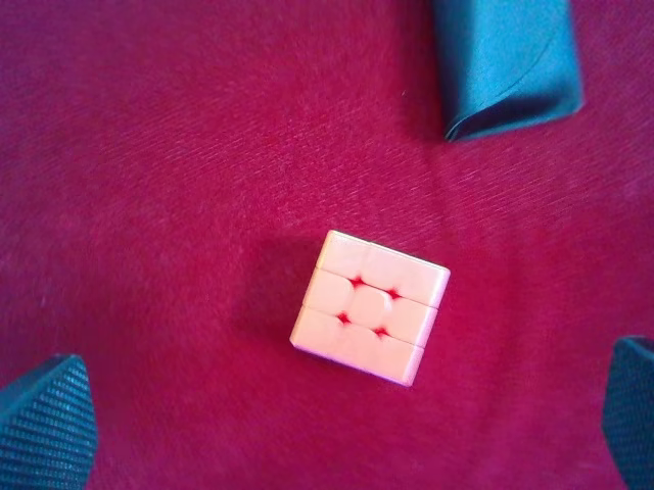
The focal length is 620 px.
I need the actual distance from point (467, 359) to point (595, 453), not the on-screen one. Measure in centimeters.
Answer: About 8.4 cm, straight-line.
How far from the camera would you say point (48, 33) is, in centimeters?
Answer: Roughly 35.3 cm.
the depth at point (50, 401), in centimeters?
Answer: 10.4 cm from the camera.
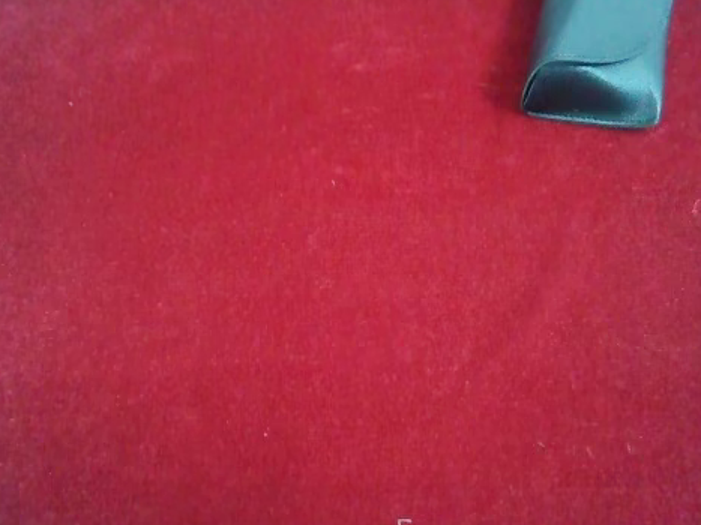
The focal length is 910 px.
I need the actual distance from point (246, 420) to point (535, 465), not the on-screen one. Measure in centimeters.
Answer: About 11.9 cm, straight-line.
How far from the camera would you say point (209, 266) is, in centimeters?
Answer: Roughly 41.7 cm.
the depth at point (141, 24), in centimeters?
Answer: 49.5 cm from the camera.
